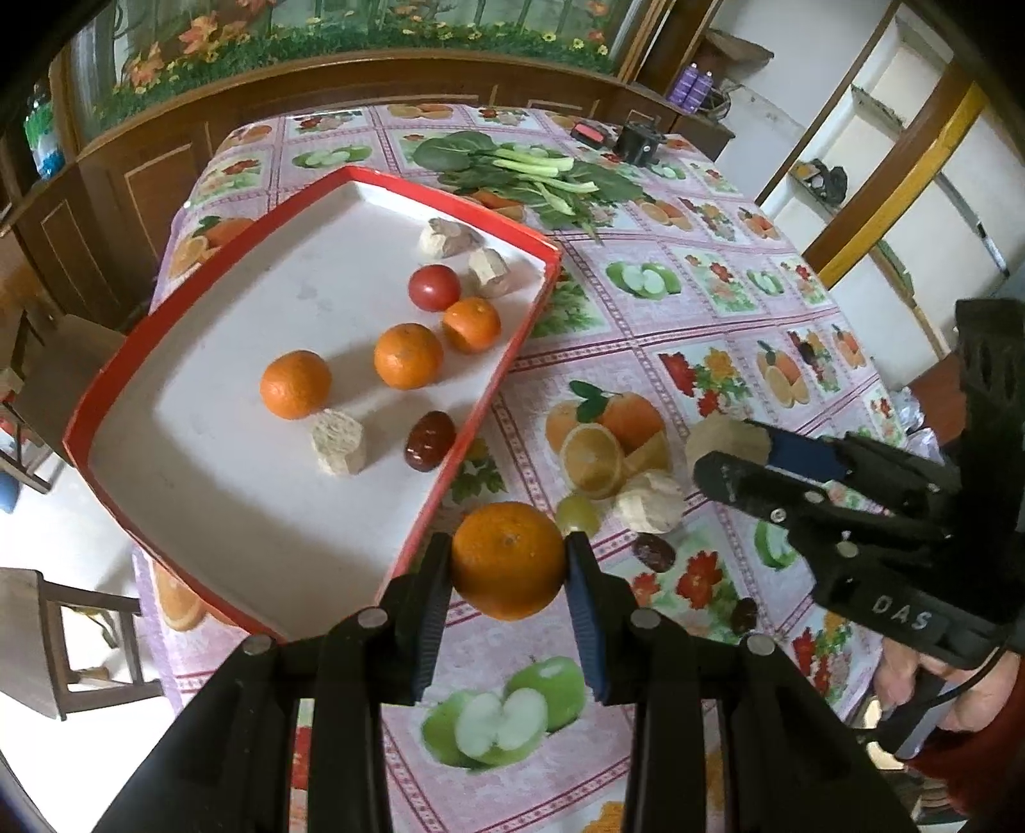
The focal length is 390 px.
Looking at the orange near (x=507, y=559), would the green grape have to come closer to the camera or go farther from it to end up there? closer
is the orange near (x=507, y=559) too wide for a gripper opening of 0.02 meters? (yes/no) yes
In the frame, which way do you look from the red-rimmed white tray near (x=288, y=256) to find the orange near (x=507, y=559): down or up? down
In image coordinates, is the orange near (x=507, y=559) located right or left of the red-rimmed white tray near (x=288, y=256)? right
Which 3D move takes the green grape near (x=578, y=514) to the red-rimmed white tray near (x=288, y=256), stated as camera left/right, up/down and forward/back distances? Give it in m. left by 0.191 meters, up by 0.168 meters, forward by 0.033 meters
